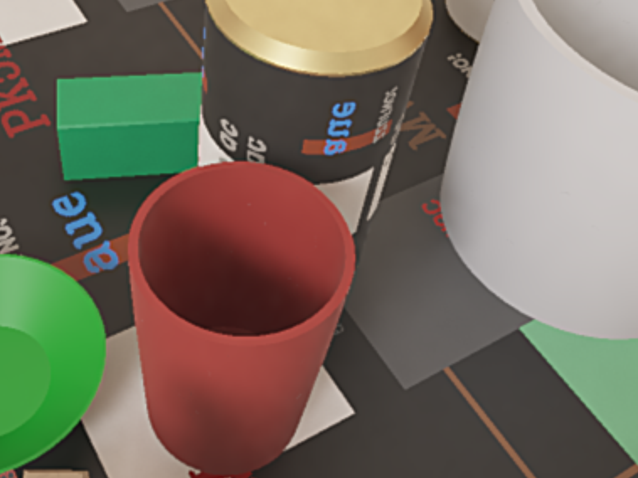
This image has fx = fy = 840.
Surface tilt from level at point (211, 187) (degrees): 89 deg
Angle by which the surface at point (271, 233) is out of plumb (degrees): 2 deg
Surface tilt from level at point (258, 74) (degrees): 90 deg
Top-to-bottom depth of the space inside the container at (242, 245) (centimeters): 8 cm
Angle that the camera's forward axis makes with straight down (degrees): 38 deg
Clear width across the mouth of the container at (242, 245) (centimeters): 5 cm
